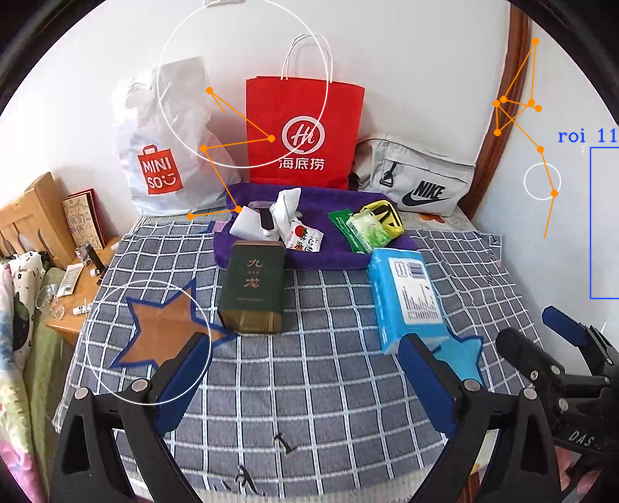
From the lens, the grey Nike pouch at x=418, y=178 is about 0.487 metres away.
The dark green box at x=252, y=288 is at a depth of 0.286 metres.
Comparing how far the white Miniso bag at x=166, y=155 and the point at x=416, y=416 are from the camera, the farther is the white Miniso bag at x=166, y=155.
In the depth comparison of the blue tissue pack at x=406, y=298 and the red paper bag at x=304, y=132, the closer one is the blue tissue pack.
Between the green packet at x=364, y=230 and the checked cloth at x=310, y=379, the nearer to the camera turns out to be the checked cloth.
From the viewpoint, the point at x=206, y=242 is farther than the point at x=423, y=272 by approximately 0.077 metres.
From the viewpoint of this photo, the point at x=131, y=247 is 0.381 metres away.
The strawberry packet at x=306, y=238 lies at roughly 0.408 metres from the camera.
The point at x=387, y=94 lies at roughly 0.452 metres from the camera.
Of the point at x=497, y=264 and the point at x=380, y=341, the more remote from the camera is the point at x=497, y=264.
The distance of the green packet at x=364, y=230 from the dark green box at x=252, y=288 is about 0.228 metres.
